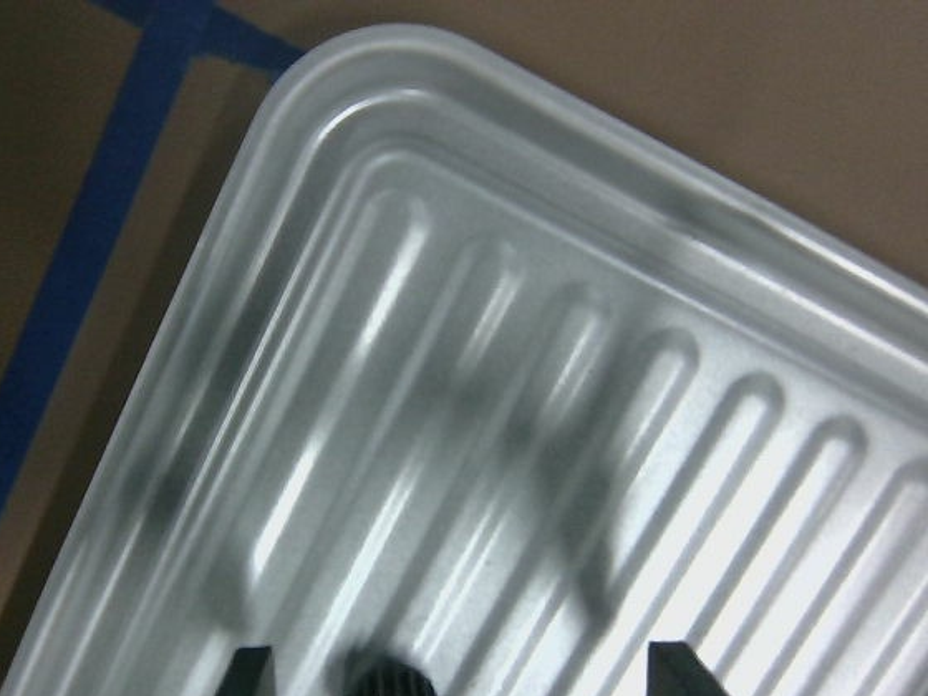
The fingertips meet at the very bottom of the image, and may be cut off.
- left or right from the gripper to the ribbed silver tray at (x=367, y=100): left
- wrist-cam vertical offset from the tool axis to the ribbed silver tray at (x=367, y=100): 11.5 cm up
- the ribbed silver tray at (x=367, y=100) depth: 14.0 cm
